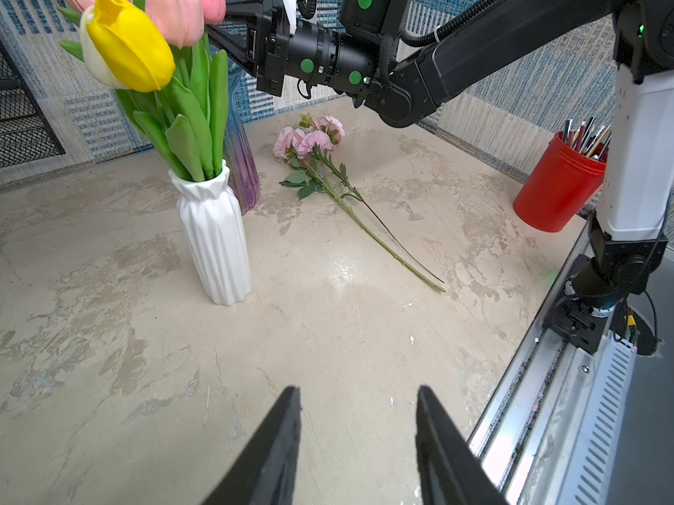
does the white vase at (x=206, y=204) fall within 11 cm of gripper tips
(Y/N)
N

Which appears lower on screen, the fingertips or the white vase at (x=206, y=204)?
the fingertips

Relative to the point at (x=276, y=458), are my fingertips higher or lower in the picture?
higher

